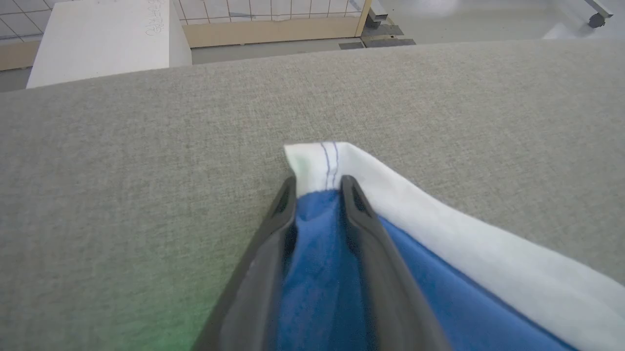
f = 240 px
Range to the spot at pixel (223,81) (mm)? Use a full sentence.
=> From the viewpoint of this photo, the spot at pixel (223,81) is 136 mm away.
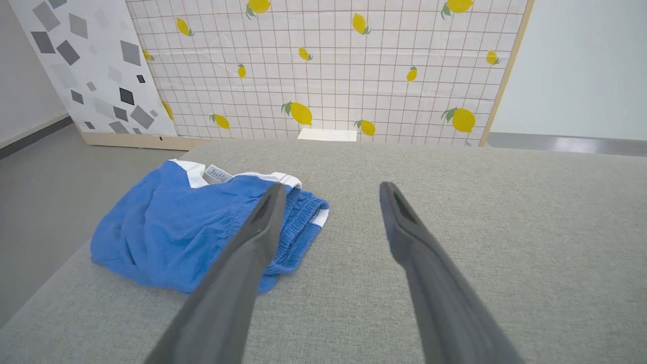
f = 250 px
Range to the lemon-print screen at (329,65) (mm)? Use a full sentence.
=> From the viewpoint of this photo, the lemon-print screen at (329,65) is 841 mm away.
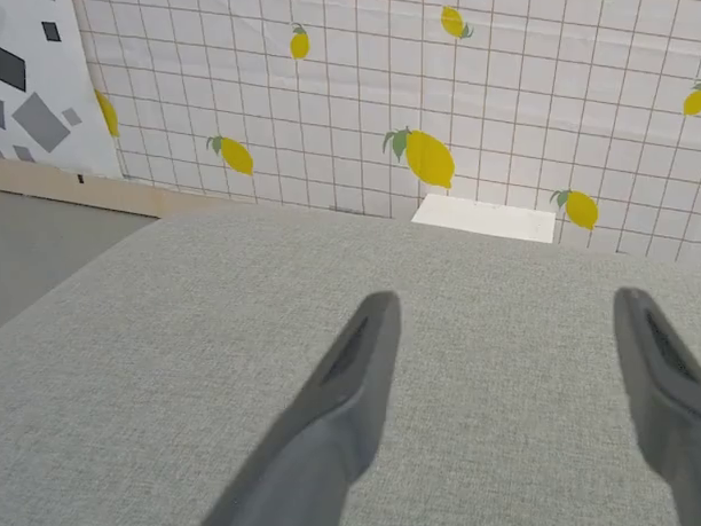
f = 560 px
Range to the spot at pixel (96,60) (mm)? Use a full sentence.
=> From the viewpoint of this photo, the spot at pixel (96,60) is 1042 mm away.
